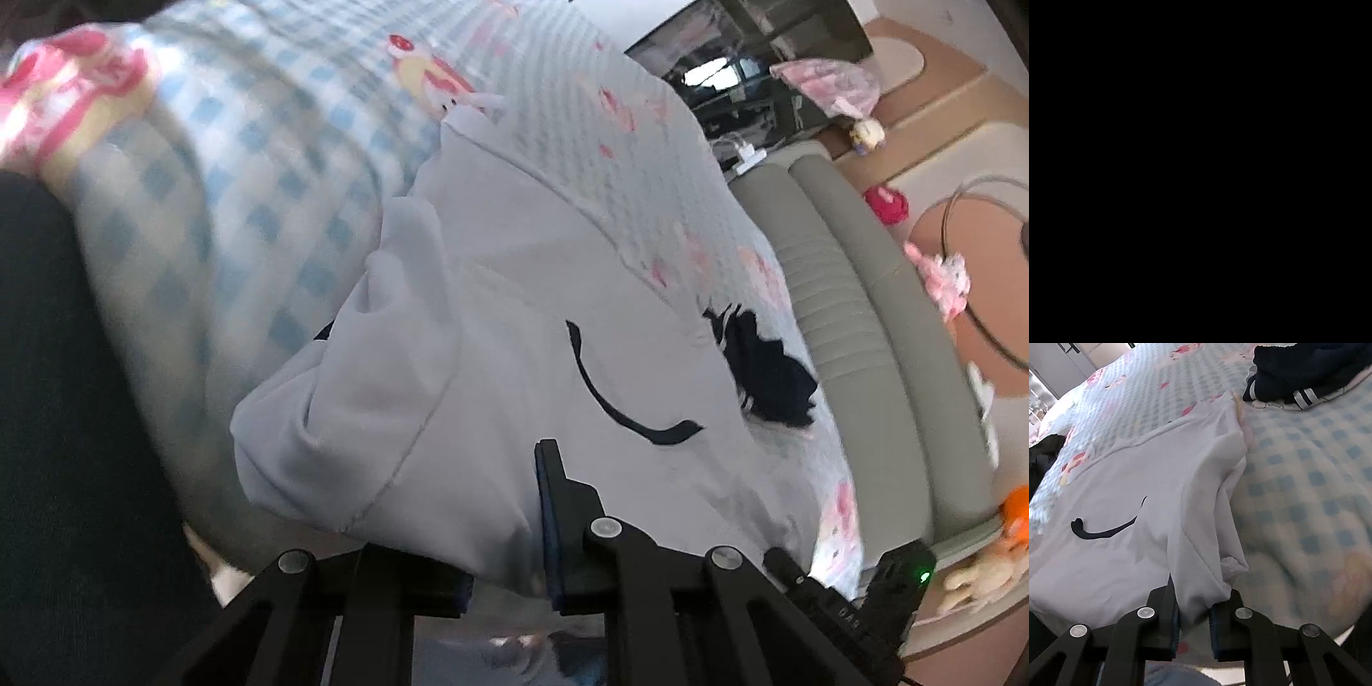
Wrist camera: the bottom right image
[request] Which is nearer to the camera, would you say: the folded navy garment located at (1319, 367) or the blue-checked bedspread located at (1337, 481)?
[reply] the blue-checked bedspread
[request] Between the blue-checked bedspread located at (1337, 481) and the folded navy garment located at (1319, 367), how far is it?
[reply] 17.3 cm
[request] depth from camera for the spot at (1301, 634)
[reply] 6.5 cm
[request] How distant is the spot at (1301, 634) from the spot at (1303, 568)?
[reply] 10.2 cm
[request] Tell me the distance between the spot at (1346, 449) and the spot at (1305, 407).
[reply] 10.5 cm
[request] For this image, determine the depth of the spot at (1048, 493).
[reply] 50.3 cm
